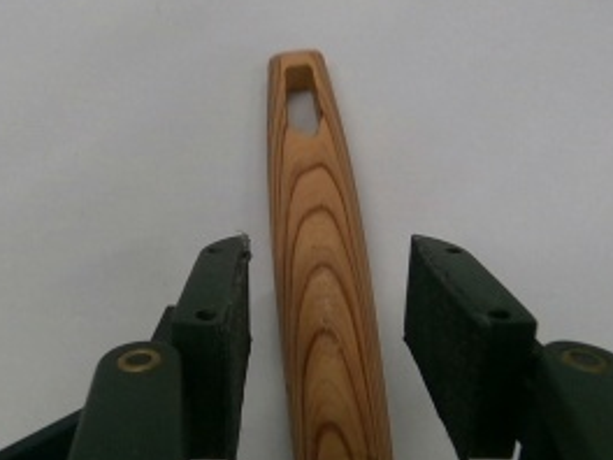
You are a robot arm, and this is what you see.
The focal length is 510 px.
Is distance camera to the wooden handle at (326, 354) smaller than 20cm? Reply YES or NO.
YES.
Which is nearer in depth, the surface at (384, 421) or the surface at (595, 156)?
The surface at (384, 421).
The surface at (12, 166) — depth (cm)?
14.4cm.
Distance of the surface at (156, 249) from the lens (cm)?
13.8cm.
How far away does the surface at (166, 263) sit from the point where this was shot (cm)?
13.6cm.
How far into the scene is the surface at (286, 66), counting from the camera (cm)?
14.4cm.
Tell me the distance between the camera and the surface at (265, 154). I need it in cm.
14.5cm.
